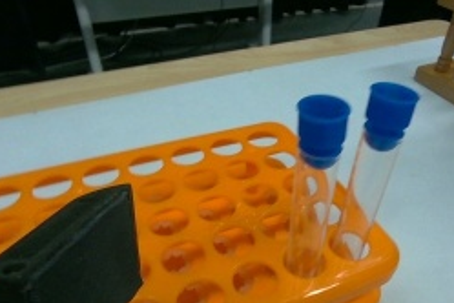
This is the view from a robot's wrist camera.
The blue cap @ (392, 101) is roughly 1.4 centimeters across.
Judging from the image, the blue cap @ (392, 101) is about 2.2 centimeters long.
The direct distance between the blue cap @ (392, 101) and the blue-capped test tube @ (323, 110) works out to 2.3 centimeters.
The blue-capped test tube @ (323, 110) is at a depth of 12.4 centimeters.
